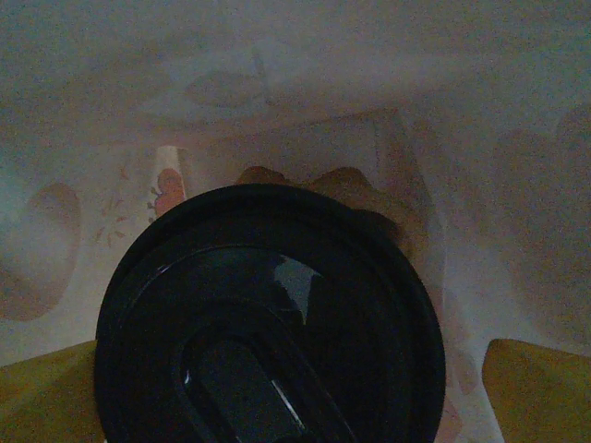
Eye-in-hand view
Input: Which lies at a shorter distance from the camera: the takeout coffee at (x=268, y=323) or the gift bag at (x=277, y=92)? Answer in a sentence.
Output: Of the takeout coffee at (x=268, y=323) and the gift bag at (x=277, y=92), the lower depth value goes to the takeout coffee.
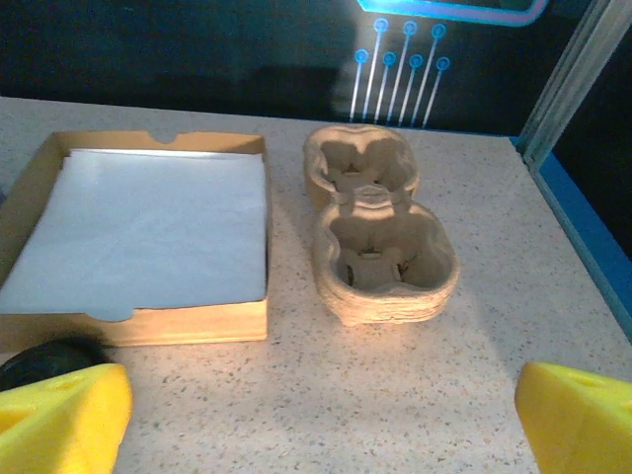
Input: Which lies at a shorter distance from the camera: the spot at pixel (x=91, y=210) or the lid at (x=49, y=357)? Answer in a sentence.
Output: Of the spot at pixel (x=91, y=210) and the lid at (x=49, y=357), the lower depth value goes to the lid at (x=49, y=357).
